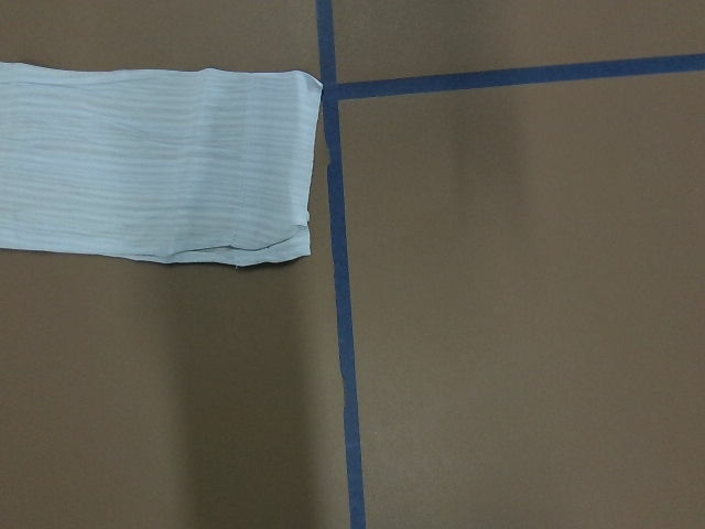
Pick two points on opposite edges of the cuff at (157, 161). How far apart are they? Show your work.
Physical span ~ 12.4 cm
Endpoints: (154, 262), (161, 70)
Span in pixels = sqrt((161 - 154)**2 + (262 - 70)**2) = 192 px
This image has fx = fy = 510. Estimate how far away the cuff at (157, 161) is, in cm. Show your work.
Distance = focal length * physical span / span in pixels = 510 * 12.4 / 192 = 32.9 cm
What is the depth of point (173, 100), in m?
0.33
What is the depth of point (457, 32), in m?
0.32
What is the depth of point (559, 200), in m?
0.32
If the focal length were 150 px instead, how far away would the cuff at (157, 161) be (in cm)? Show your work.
Distance = focal length * physical span / span in pixels = 150 * 12.4 / 192 = 9.7 cm
